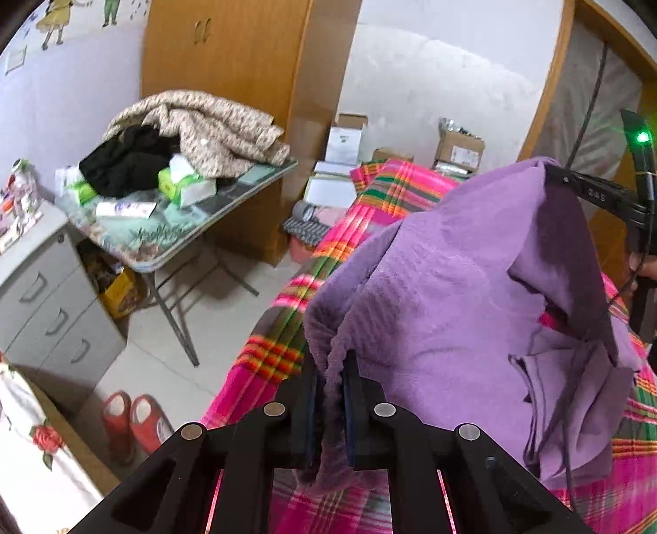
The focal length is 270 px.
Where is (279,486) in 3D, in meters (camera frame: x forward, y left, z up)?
(0.115, 0.029, -0.125)

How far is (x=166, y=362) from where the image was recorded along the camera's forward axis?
0.802m

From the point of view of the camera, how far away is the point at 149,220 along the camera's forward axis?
472 millimetres

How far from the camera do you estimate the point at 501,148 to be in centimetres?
105.2

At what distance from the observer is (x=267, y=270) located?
122.9 centimetres

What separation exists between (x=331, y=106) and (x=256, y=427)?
1349mm

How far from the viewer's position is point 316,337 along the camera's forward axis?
0.115 m

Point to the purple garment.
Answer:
(457, 300)

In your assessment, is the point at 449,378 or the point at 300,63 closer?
the point at 449,378

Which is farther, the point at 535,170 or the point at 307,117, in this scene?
the point at 307,117

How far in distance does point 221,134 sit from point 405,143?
3.133 feet

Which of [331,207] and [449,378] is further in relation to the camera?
[331,207]

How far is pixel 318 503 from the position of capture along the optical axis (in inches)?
4.38

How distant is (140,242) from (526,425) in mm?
608

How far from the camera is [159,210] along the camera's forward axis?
19.73 inches

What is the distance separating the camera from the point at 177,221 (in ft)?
1.577

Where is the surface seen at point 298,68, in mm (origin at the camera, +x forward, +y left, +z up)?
(699, 98, 643)

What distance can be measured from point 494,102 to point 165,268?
1733 millimetres
